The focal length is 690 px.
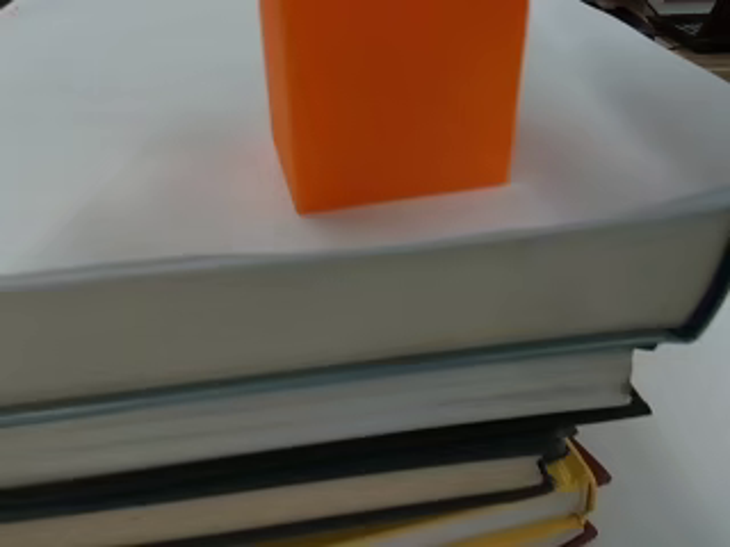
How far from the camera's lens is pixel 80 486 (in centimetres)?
14.9

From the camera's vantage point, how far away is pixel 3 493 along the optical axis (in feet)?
0.482

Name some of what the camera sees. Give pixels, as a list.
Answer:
- orange cube [393, 96]

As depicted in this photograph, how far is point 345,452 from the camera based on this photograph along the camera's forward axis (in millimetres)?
157

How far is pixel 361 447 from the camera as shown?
0.158 m

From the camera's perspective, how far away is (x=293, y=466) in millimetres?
155

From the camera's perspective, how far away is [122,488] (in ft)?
0.492
